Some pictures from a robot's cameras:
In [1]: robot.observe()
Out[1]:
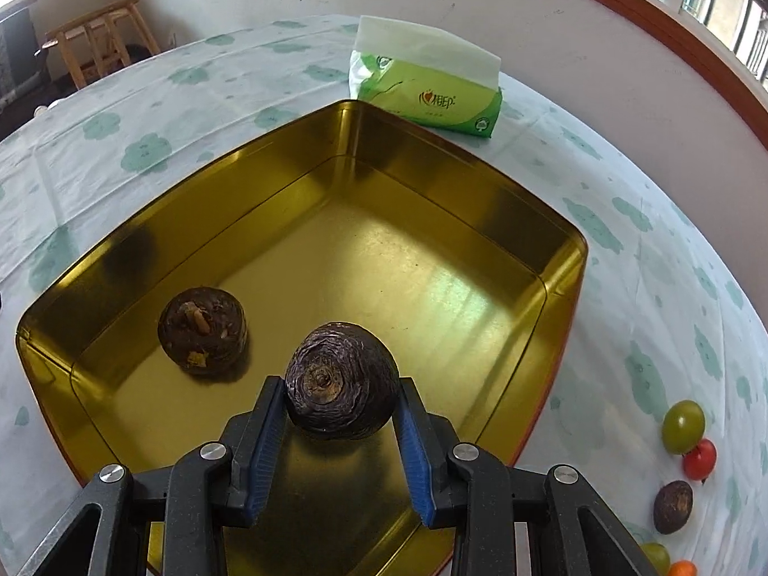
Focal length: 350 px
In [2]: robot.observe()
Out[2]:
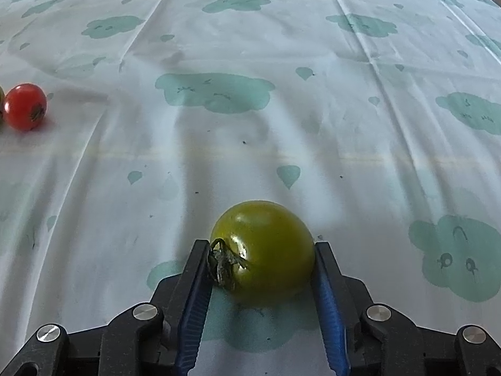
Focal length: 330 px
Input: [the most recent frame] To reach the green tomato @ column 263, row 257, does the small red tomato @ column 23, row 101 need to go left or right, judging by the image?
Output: Right
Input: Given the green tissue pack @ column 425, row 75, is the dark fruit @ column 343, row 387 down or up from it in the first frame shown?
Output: Down
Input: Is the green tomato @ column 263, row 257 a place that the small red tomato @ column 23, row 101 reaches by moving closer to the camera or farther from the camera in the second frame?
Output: Closer
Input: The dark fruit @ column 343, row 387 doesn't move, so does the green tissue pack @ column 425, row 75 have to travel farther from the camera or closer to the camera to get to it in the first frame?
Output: Closer
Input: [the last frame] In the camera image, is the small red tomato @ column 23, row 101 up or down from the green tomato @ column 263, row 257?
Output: Up
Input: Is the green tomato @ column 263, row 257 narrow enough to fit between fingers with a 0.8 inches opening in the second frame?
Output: No
